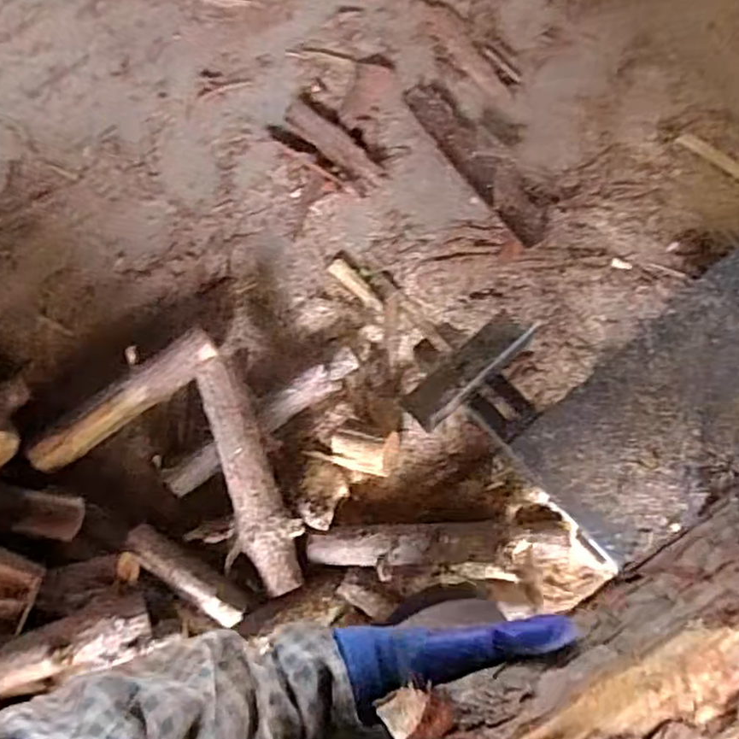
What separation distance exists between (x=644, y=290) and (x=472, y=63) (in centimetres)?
66.7

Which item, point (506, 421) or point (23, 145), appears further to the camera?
point (23, 145)

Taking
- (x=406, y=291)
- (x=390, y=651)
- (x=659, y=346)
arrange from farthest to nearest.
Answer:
(x=406, y=291), (x=659, y=346), (x=390, y=651)

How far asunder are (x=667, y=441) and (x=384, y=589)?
0.782 m

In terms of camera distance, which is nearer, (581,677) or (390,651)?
(581,677)

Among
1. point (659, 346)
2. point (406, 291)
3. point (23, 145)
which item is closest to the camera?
point (659, 346)

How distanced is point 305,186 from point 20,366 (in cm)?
82.9

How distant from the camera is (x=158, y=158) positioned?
5.395 feet

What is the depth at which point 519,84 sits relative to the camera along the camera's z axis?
1.581m

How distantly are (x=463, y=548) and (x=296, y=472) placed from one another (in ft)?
1.279

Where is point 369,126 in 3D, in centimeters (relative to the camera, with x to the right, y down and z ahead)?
(-0.4, -57.7, 158.2)

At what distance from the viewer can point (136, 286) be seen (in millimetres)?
1576

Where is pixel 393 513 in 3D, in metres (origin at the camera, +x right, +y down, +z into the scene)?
(0.047, 0.301, 1.340)

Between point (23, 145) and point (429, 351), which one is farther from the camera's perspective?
point (23, 145)

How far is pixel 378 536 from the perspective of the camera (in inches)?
51.15

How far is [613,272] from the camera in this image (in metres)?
1.481

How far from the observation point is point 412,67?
1.594 metres

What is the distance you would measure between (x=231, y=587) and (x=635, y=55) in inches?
58.23

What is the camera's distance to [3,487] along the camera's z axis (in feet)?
4.426

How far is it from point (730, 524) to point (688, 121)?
1283 mm

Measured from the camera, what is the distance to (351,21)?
1.630 meters

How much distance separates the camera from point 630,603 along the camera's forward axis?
0.430 m

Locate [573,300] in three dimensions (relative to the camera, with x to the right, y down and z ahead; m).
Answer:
(0.442, -0.148, 1.467)
